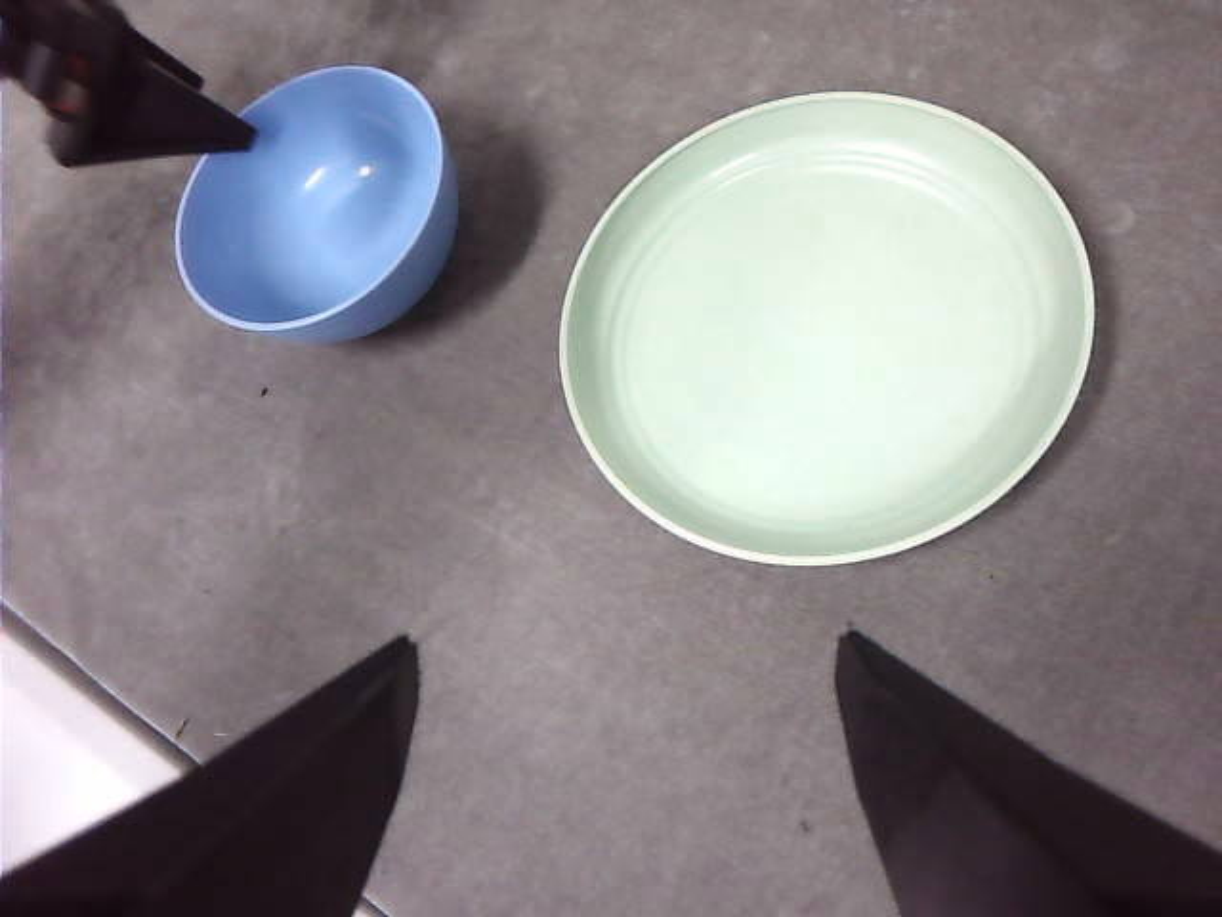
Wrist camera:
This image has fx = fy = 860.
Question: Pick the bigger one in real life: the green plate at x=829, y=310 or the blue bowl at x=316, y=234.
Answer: the green plate

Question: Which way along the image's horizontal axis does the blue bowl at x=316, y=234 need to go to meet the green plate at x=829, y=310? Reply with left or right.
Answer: right

